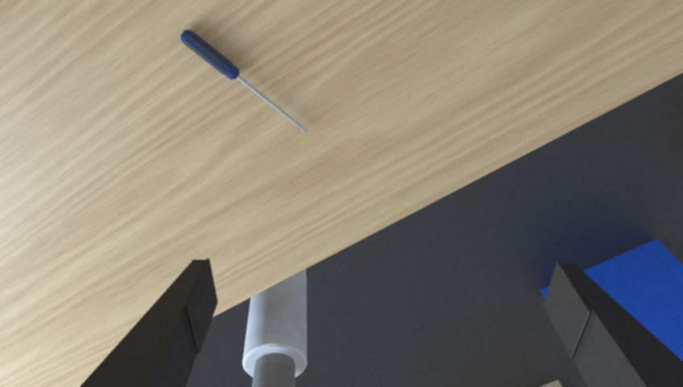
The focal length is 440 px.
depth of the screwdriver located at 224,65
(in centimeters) 38.1 centimetres
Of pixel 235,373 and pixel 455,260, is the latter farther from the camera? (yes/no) no
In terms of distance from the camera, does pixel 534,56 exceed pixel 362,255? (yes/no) no
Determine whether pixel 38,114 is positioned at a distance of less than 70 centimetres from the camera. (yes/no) yes
